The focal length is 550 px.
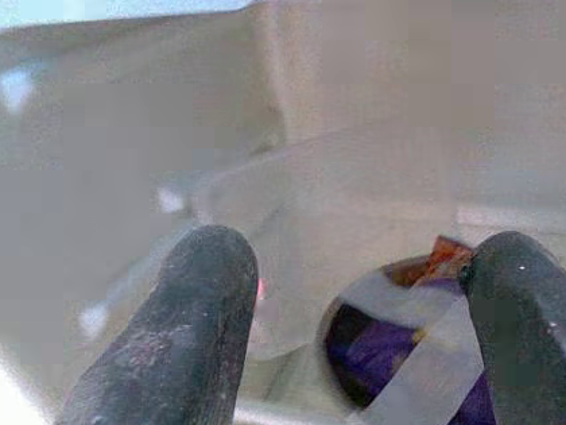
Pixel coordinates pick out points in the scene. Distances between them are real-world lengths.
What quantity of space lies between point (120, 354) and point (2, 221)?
0.683 ft

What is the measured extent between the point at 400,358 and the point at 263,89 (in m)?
0.254

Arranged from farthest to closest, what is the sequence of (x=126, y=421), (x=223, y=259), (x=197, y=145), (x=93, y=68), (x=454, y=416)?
(x=197, y=145)
(x=93, y=68)
(x=454, y=416)
(x=223, y=259)
(x=126, y=421)

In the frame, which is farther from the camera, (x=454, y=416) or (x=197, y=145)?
(x=197, y=145)

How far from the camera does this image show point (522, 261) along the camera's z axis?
83mm

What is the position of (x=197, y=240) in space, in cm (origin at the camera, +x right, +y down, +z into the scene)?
(-1.4, 0.5, 9.3)

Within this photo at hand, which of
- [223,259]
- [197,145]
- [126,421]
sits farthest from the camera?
[197,145]

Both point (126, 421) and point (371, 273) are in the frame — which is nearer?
point (126, 421)

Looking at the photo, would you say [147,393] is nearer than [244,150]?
Yes

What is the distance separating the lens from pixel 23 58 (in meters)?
0.243

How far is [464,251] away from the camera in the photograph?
0.314 meters

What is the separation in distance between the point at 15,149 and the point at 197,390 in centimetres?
21.9

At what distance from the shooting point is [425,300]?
282 millimetres

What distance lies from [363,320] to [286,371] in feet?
0.799

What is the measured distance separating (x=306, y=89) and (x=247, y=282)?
36.2cm

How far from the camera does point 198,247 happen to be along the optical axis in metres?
0.089

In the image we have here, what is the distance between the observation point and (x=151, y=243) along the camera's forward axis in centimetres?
33.1

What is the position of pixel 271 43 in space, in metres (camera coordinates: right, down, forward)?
(-0.008, -0.130, 0.423)

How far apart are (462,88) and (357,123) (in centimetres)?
8.7

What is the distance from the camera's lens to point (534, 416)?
0.229 feet

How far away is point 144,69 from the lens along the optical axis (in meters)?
0.313

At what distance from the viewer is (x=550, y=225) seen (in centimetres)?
40.5

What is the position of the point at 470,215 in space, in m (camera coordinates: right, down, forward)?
(0.151, 0.002, 0.422)
